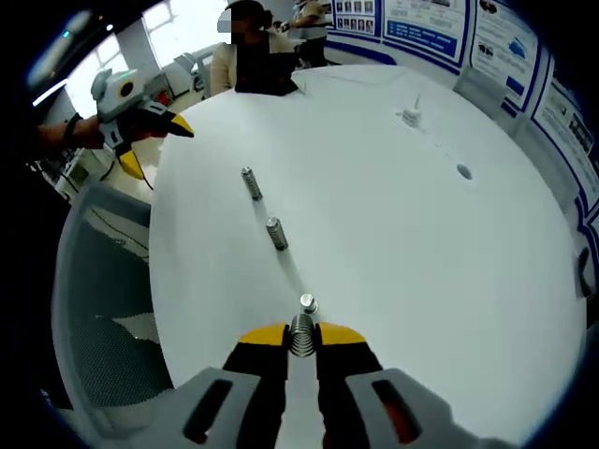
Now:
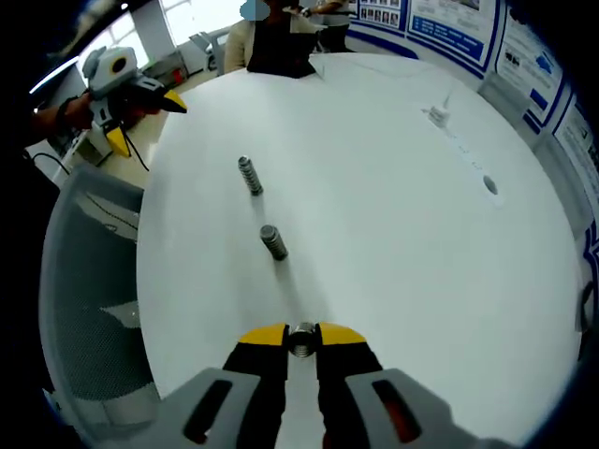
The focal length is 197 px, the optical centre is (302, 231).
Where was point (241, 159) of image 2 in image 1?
[244, 169]
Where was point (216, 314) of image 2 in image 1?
[229, 304]
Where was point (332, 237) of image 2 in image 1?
[324, 228]
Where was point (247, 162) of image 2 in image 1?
[248, 171]
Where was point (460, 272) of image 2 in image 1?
[442, 248]
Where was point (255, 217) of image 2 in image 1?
[257, 219]
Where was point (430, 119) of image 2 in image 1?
[404, 120]
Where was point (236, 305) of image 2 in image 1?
[246, 293]
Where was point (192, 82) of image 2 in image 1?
[180, 104]
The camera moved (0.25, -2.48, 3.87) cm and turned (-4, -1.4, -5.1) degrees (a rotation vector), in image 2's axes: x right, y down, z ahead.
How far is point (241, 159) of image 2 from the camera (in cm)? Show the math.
Same point in image 1: (244, 169)
Lens distortion: too large to triangulate
Estimated depth ≈ 19.0 cm
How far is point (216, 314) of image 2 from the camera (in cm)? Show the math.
Same point in image 1: (229, 304)
Lens distortion: too large to triangulate
Estimated depth ≈ 18.2 cm
